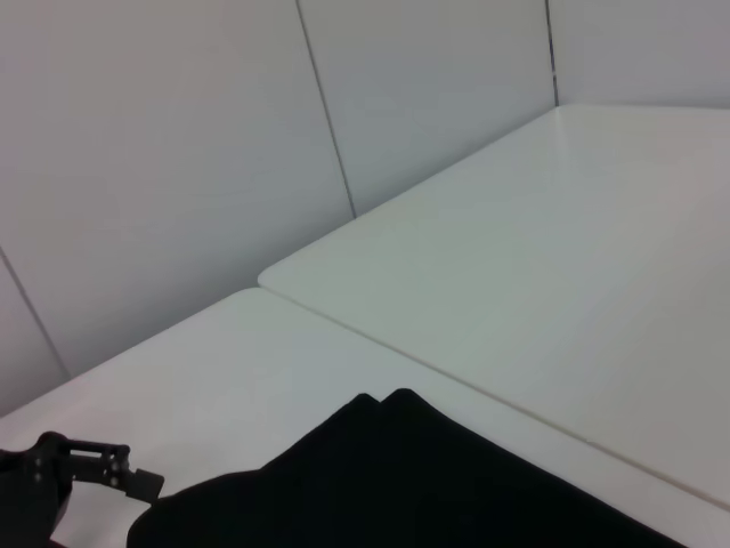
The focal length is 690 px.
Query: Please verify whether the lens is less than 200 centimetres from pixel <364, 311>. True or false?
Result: true
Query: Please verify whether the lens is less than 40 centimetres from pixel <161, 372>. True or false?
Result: false
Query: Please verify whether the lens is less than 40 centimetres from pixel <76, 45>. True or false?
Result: false
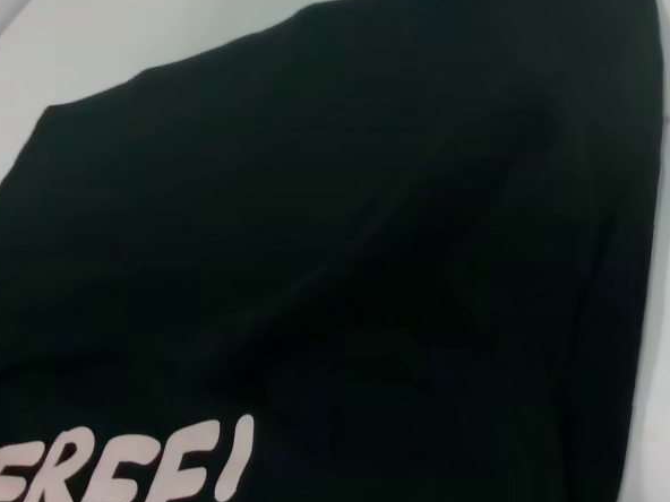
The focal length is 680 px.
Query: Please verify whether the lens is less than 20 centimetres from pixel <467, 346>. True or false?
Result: false
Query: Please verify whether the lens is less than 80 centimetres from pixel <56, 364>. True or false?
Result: true
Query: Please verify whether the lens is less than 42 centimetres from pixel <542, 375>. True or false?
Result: true
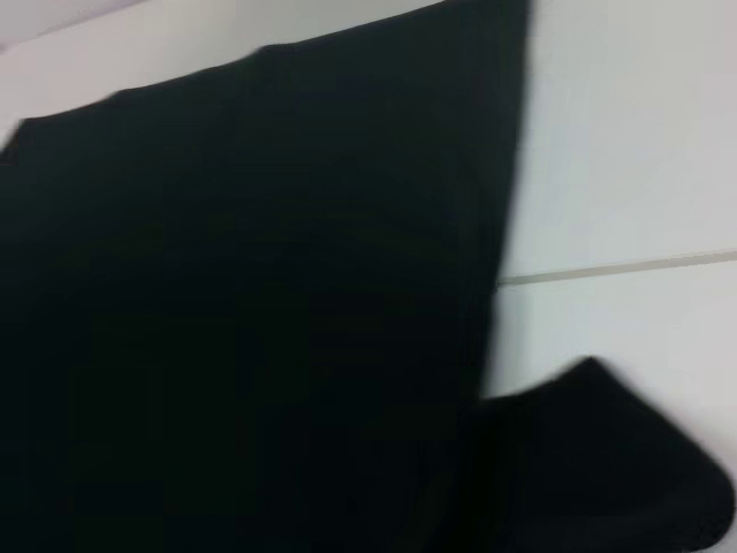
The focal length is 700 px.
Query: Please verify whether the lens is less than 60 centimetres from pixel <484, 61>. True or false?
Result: true
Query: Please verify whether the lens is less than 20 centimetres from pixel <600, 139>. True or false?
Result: false
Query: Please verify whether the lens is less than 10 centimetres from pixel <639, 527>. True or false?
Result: false
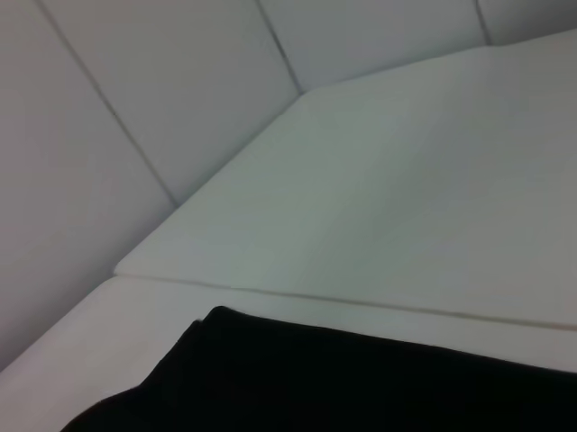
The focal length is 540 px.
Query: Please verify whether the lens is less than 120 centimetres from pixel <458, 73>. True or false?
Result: true
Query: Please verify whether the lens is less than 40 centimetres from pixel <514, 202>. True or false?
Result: false
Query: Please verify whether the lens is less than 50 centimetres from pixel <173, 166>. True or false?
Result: false
